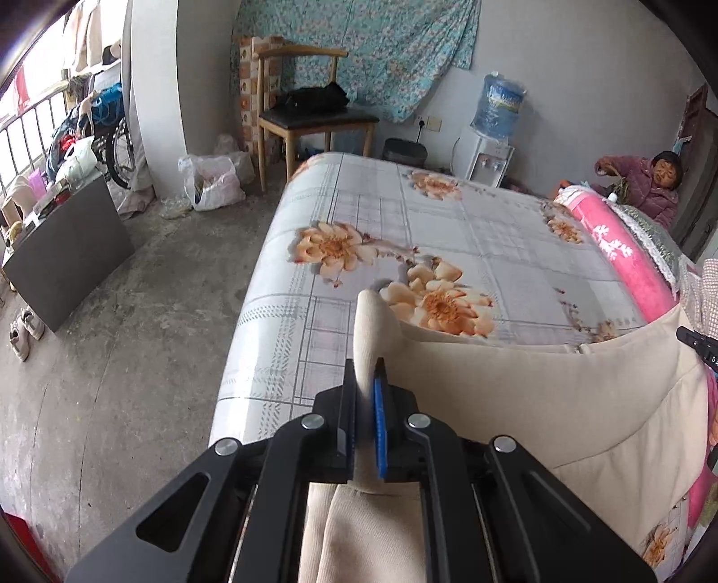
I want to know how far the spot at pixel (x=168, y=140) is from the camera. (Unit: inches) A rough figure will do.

Around 35 in.

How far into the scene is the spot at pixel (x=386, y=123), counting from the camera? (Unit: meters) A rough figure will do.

Roughly 1.37 m from the viewpoint.

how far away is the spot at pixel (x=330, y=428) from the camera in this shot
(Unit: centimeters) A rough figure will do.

Roughly 8 cm from the viewpoint.

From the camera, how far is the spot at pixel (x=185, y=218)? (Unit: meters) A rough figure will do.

1.05 m or so.

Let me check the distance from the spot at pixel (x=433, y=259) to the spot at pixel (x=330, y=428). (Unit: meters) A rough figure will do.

Estimated: 0.25 m.

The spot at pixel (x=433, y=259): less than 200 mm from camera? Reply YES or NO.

NO

